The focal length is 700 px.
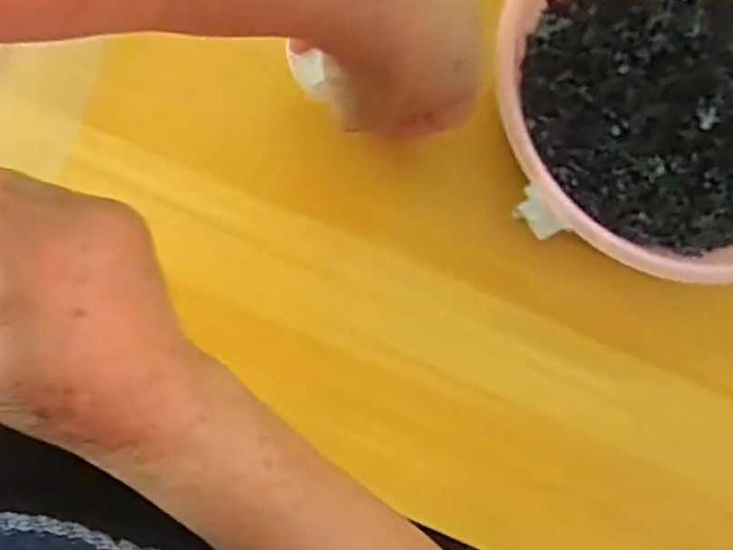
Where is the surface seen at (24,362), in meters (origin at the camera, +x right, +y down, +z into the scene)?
(-0.088, 0.022, 0.167)

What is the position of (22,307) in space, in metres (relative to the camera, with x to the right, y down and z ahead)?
(-0.086, 0.008, 0.166)

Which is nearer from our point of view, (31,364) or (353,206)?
(31,364)

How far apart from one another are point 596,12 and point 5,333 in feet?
1.07

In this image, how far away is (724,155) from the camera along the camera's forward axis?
15.21 inches

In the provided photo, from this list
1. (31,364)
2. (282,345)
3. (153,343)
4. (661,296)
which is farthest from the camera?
(661,296)

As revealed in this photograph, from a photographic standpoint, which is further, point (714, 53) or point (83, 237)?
point (714, 53)

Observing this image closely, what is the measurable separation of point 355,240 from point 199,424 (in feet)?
0.55

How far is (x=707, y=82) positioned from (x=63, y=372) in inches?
13.42

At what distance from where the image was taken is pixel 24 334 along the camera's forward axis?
0.17 meters

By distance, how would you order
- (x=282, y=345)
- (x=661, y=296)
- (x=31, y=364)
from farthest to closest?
1. (x=661, y=296)
2. (x=282, y=345)
3. (x=31, y=364)

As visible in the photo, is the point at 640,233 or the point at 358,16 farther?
the point at 640,233

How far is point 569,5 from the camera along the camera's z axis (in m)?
0.39

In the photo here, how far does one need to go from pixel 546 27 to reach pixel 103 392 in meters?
0.29

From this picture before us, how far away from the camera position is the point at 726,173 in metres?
0.39

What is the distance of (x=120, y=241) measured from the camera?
7.60 inches

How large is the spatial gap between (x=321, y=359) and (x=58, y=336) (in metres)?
0.19

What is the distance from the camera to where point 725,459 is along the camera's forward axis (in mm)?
388

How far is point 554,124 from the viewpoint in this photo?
1.206 ft

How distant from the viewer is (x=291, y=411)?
1.121 ft

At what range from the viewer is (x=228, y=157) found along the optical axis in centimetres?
34.8

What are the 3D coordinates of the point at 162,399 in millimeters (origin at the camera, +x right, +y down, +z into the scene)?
(-61, 37, 198)

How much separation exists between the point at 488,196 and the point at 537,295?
0.06m
